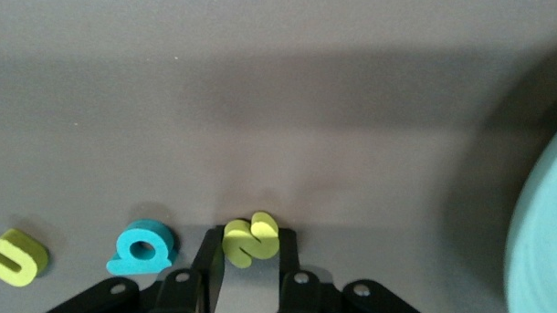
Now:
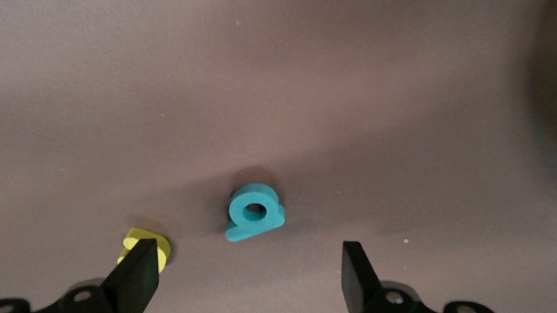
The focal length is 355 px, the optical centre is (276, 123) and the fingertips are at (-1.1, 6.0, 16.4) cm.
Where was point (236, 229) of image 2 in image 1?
[119, 262]
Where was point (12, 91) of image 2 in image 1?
out of view
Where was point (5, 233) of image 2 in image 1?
out of view
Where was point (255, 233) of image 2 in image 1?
[138, 272]
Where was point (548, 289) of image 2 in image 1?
out of view
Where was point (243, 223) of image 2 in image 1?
[128, 258]
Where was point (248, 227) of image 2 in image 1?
[132, 264]
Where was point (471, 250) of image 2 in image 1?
out of view
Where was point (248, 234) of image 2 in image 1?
[130, 270]
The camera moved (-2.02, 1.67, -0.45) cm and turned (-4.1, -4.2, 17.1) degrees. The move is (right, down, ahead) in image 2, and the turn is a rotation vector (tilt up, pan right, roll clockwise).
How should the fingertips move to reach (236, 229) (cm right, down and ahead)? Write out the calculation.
Match in image 1: (119, 262)
Lens distortion: small
With the camera's turn undone = (119, 262) rotated by (4.1, 4.2, -17.1) degrees = (194, 265)
Shift in x = 194 − 236 = -42 px
Pixels from centre = 194 − 276 = -82 px
Depth = (focal length × move right − pixels from centre × move ahead) / shift = (355 × (-2.02) − (-82) × (-0.45)) / (-42) = (-717.1 − 36.9) / (-42) = -754 / (-42) = 18.0 cm
Right of the camera = (x − centre x) × depth / focal length = (236 − 276) × 18.0 / 355 = -2.0 cm
Down from the camera = (y − centre y) × depth / focal length = (229 − 123) × 18.0 / 355 = 5.4 cm
Offset = (right, down, depth) − fingertips = (-2.0, 5.4, 18.0) − (-1.1, 6.0, 16.4) = (-0.9, -0.6, 1.6) cm
Between the fingers? no
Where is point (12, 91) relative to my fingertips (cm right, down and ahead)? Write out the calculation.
Match in image 1: out of view, so can't triangulate
Depth by eye ≈ 16.0 cm
Right of the camera ≈ -12.1 cm
Down from the camera ≈ -1.5 cm
Offset = (right, down, depth) − fingertips = (-12.1, -1.5, 16.0) − (-1.1, 6.0, 16.4) = (-11.0, -7.5, -0.4) cm
Between the fingers? no
